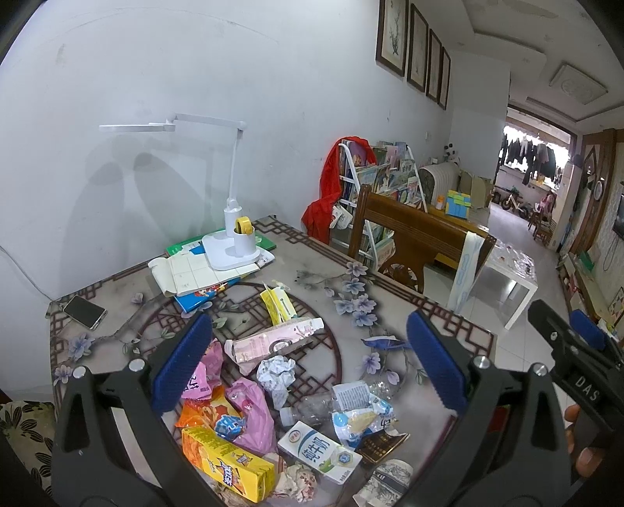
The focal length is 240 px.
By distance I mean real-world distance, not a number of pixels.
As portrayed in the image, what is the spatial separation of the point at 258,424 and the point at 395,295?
1.484 feet

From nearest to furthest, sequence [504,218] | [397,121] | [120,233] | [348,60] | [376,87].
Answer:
1. [120,233]
2. [348,60]
3. [376,87]
4. [397,121]
5. [504,218]

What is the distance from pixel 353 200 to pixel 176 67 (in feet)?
3.082

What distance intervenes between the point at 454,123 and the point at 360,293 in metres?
3.321

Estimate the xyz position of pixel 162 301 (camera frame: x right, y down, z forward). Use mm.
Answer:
(-360, 138, 494)

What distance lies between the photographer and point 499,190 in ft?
13.691

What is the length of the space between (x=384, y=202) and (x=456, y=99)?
123.31 inches

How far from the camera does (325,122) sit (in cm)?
97.9

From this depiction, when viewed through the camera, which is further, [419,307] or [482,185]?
[482,185]

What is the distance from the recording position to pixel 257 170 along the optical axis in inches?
32.86

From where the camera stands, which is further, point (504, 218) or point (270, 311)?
point (504, 218)

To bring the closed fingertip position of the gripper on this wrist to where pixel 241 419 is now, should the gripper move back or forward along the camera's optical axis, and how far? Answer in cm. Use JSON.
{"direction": "forward", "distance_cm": 12.1}

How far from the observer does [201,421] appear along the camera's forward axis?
240 millimetres

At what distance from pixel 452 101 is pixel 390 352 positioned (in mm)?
3404

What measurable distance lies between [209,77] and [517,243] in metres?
4.072

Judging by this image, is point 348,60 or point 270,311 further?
point 348,60

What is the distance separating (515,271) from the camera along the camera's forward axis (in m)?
1.256

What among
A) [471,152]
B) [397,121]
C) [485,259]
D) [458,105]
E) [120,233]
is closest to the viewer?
[485,259]

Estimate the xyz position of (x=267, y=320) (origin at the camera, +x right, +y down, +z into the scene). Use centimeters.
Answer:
(-9.2, 16.2, 49.0)

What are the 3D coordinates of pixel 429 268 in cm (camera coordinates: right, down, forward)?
(108.3, 21.2, 199.1)

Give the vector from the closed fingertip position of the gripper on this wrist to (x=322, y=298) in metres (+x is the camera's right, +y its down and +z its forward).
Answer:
(0.030, 0.094, 0.433)

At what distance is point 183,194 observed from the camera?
653mm

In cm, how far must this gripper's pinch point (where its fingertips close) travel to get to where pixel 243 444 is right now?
27.3

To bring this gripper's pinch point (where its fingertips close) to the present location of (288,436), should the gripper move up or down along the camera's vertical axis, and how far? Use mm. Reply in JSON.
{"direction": "down", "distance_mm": 229}

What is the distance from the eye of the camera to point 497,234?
9.251 ft

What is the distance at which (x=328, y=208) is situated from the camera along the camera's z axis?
1116 mm

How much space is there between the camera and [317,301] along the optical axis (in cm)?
55.4
